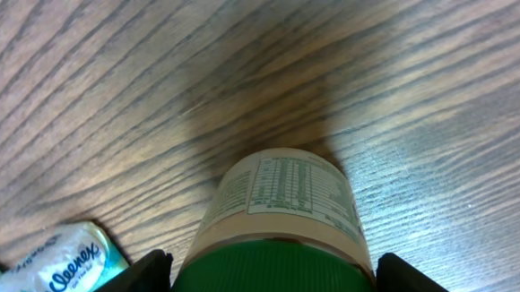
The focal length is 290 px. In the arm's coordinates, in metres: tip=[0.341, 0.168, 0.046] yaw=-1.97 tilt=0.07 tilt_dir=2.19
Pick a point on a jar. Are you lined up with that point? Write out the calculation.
Jar: pixel (289, 201)
Spot straight below the gripper: (286, 179)
Offset right in the picture ≈ 0.002 m
Offset up in the picture ≈ 0.021 m, ignoring height (the point only appears below the landing spot because of the viewpoint)
Picture right, in the arm's axes = (cos(yaw), sin(yaw)) = (cos(-1.97), sin(-1.97)) = (-0.389, -0.921)
Picture up, in the arm's axes = (-sin(yaw), cos(yaw)) = (0.921, -0.389)
Move = offset right × picture right + offset up × picture up = 0.002 × (-0.389, -0.921) + 0.021 × (0.921, -0.389) = (0.019, -0.010) m
Target = tip + move = (0.341, 0.168) + (0.019, -0.010) = (0.360, 0.158) m
Length of the move = √(0.019² + (-0.010)²) = 0.021 m
Lined up (within 0.02 m)? 0.021 ≥ 0.02, so no
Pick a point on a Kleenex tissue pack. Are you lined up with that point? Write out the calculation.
Kleenex tissue pack: pixel (59, 268)
Spot straight below the gripper: (286, 179)
Offset right in the picture ≈ -0.105 m
Offset up in the picture ≈ -0.034 m
Picture right, in the arm's axes = (cos(yaw), sin(yaw)) = (cos(-1.97), sin(-1.97)) = (-0.389, -0.921)
Picture up, in the arm's axes = (-sin(yaw), cos(yaw)) = (0.921, -0.389)
Move = offset right × picture right + offset up × picture up = -0.105 × (-0.389, -0.921) + (-0.034) × (0.921, -0.389) = (0.010, 0.110) m
Target = tip + move = (0.341, 0.168) + (0.010, 0.110) = (0.351, 0.278) m
Length of the move = √(0.010² + 0.110²) = 0.110 m
Lined up (within 0.02 m)? 0.110 ≥ 0.02, so no
